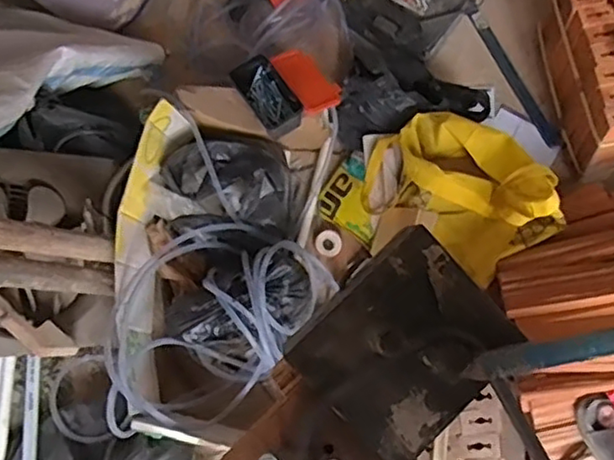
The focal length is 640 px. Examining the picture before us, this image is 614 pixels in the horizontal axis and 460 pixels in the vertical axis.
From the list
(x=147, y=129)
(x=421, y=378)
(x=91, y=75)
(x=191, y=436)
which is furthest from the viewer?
(x=91, y=75)

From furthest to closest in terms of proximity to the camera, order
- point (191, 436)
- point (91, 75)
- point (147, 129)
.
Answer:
point (91, 75) → point (147, 129) → point (191, 436)

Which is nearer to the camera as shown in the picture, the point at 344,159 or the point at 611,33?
the point at 611,33

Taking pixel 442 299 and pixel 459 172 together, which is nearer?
pixel 442 299

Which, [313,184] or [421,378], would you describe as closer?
[421,378]

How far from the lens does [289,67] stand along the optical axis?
3.840 ft

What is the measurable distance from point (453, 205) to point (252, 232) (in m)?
0.37

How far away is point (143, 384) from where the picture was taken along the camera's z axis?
1.04m

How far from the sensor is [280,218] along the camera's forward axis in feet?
3.76

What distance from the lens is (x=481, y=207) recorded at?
3.776ft

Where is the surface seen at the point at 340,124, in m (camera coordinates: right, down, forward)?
(0.066, -0.206, 1.250)

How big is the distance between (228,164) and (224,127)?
0.257 ft

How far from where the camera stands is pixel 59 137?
1.17 m

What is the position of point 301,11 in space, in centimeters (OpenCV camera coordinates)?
(-1.1, -43.5, 127.4)

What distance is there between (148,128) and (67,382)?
0.54 meters

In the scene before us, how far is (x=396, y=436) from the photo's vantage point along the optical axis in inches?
11.90

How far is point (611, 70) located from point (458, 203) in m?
0.34

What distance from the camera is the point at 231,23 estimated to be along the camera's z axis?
1.34 meters

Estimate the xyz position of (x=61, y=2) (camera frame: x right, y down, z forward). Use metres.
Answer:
(-0.467, -0.434, 1.251)

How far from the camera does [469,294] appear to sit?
30.7 cm

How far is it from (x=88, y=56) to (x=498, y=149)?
74.9cm

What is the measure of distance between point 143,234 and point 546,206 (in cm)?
68.7

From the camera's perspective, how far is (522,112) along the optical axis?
1.31 m
